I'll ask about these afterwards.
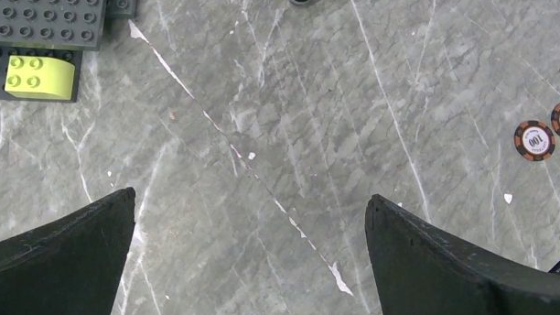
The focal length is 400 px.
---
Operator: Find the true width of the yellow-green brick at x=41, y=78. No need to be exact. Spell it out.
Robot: Thirty-six millimetres.
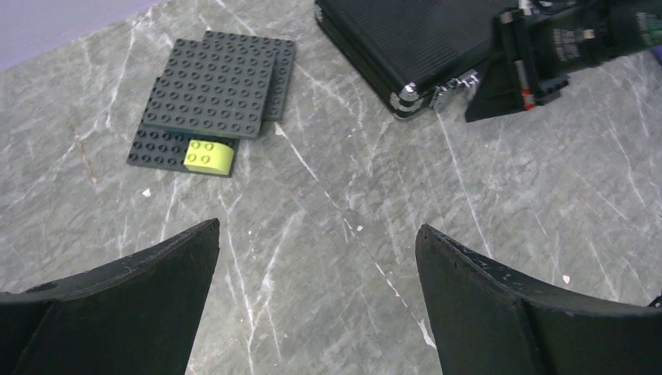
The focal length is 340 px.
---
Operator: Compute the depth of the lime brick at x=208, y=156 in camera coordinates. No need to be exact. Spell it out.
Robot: Three hundred eighty-nine millimetres.
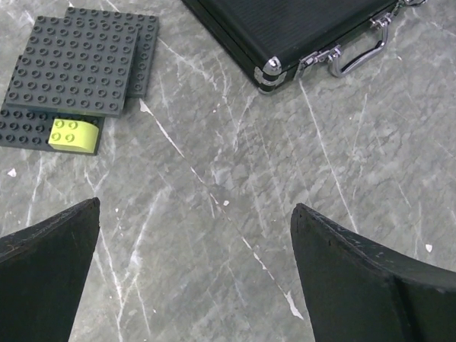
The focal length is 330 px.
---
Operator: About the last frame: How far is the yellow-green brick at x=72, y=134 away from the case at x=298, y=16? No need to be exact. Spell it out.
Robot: Three hundred five millimetres.
